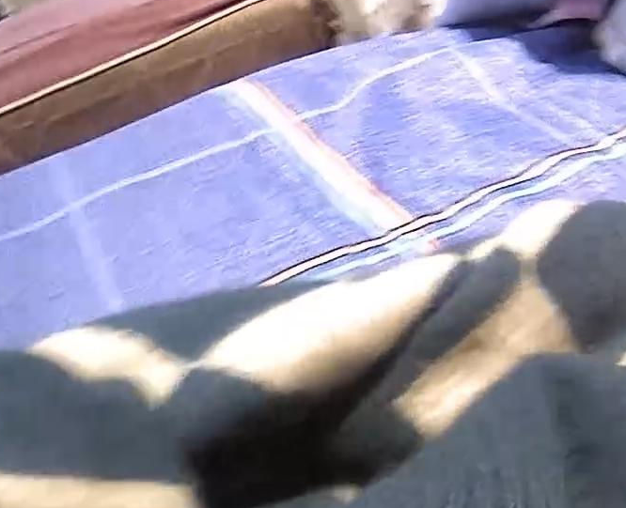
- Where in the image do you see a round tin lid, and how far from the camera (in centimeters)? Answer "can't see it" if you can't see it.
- can't see it
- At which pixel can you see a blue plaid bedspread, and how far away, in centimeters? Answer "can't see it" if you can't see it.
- x=155, y=199, 44.1 centimeters
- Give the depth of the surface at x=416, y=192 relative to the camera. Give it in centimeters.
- 41.0 centimeters
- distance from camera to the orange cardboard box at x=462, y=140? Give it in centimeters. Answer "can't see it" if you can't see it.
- can't see it
